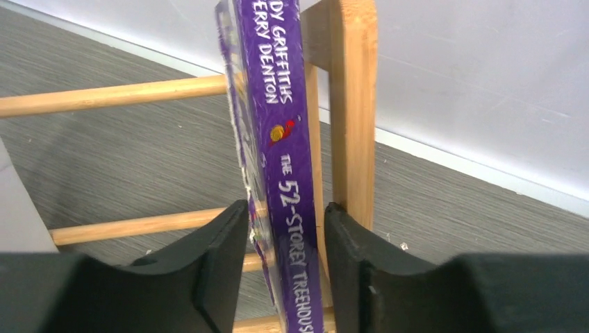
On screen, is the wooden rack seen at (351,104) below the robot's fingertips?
no

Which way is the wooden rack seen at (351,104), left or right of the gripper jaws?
right

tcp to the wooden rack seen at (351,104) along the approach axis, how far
0.6 cm

